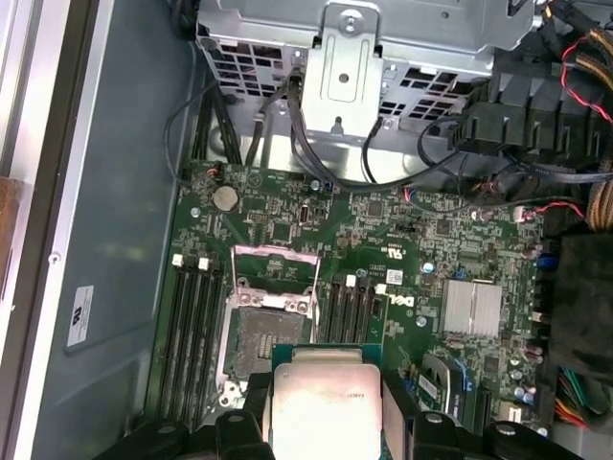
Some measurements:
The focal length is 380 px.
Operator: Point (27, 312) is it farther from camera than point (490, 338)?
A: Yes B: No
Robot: B
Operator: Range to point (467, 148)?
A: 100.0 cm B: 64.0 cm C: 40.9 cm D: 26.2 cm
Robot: D
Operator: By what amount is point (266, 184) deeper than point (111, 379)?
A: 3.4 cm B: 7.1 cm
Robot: B
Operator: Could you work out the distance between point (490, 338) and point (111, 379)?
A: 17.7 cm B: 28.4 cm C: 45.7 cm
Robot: B
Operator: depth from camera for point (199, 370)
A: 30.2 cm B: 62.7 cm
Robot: A
